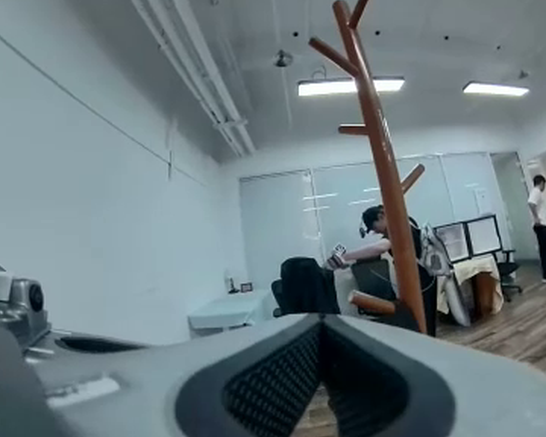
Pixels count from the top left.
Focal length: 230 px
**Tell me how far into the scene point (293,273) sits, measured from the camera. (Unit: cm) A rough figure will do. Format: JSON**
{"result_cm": 187}

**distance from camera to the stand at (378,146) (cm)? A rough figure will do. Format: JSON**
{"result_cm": 29}

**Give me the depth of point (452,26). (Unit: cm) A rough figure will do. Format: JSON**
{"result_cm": 177}

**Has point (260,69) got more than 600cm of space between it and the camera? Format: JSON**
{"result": false}

